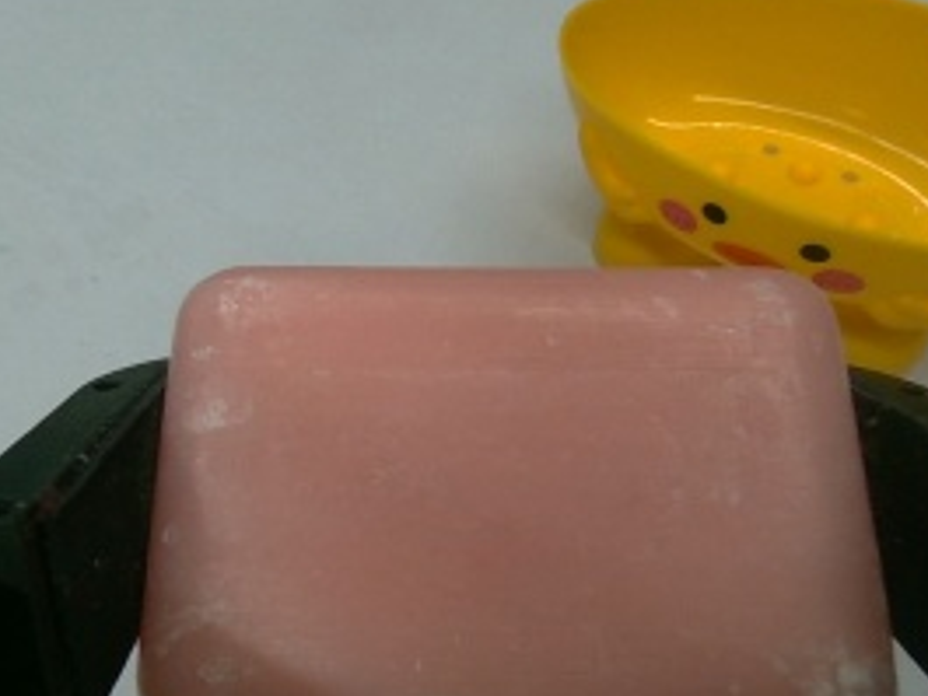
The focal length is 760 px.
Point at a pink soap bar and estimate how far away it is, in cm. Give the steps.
Position in the image: (513, 543)
Endpoints: (159, 510), (866, 510)
Apparent size = 866 − 159 = 707 px
Physical size ≈ 7.3 cm
Depth = focal length × physical size ÷ apparent size = 760 × 7.3 ÷ 707 = 7.8 cm
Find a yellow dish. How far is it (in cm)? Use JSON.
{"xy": [835, 138], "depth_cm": 19.3}
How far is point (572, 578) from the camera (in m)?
0.075
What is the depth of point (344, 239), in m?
0.228
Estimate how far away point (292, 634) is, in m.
0.074
